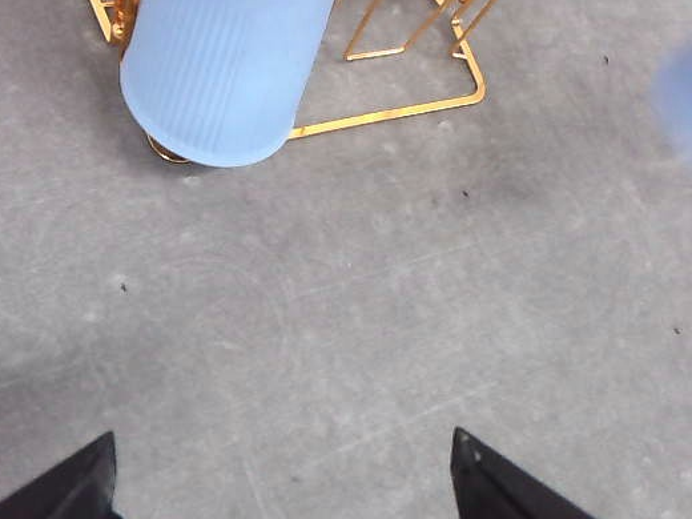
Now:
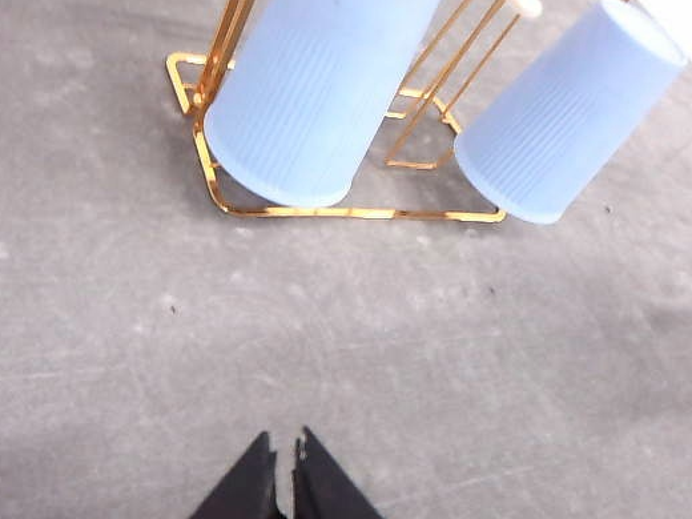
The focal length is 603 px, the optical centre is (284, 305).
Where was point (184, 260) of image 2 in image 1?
[129, 229]
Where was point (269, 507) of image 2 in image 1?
on the gripper
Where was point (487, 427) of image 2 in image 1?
[453, 350]
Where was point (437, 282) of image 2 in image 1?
[404, 197]
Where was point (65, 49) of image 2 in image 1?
out of view
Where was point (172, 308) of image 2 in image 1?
[122, 286]
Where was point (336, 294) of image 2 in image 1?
[294, 235]
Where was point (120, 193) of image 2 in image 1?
[50, 163]
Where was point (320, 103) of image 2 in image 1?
[234, 68]
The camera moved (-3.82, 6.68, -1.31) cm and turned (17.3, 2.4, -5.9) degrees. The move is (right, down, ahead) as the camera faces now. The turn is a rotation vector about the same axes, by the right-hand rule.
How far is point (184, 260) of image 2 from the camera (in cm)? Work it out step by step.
Same point in image 1: (129, 229)
Lens distortion: small
Without the rotation = (129, 229) rotated by (-17.3, -2.4, 5.9) degrees = (100, 395)
Disparity in y = 395 - 260 = 135 px
Pixels from centre = 395 - 305 = 90 px
Depth = (focal length · move down - pixels from centre · move ahead) / disparity = (603 · 6.68 - 90 · (-1.31)) / 135 = (4028.04 - (-117.9)) / 135 = 4145.94 / 135 = 30.7 cm
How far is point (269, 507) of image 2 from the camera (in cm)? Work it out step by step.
Same point in image 1: it moves with the camera, so can't triangulate
Depth by eye ≈ 9.7 cm
